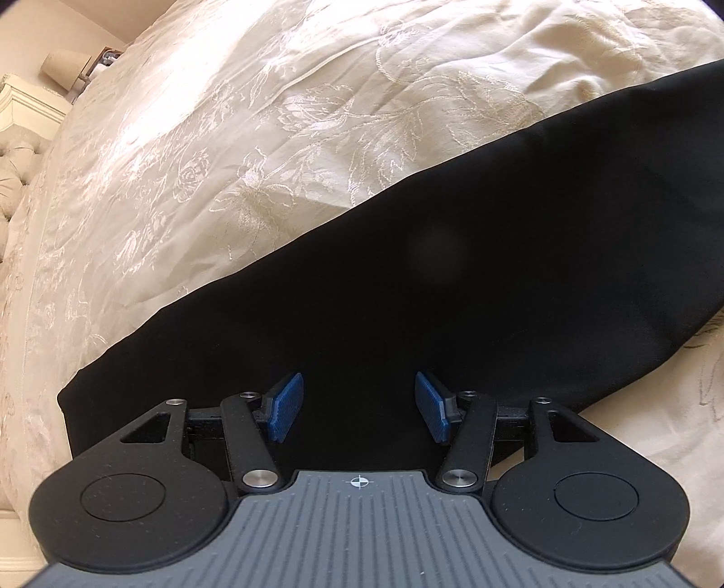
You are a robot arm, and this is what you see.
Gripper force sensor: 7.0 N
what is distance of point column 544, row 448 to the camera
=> Maybe 6.4 cm.
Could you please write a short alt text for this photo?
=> A robot gripper with blue-tipped fingers is poised over a black cloth on a cream bedspread.
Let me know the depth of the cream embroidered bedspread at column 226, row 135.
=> 24.4 cm or so.
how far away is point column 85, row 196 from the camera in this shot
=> It's roughly 44.5 cm from the lens.
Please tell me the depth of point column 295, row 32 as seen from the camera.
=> Close to 24.8 cm.
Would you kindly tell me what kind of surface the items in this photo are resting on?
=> They are resting on what looks like a bed with a shiny, cream, floral-patterned cover.
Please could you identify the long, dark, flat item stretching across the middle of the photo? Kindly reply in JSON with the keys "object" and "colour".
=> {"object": "piece of fabric", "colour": "black"}
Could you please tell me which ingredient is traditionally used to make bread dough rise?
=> Yeast
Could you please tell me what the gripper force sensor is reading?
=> 7.0 N
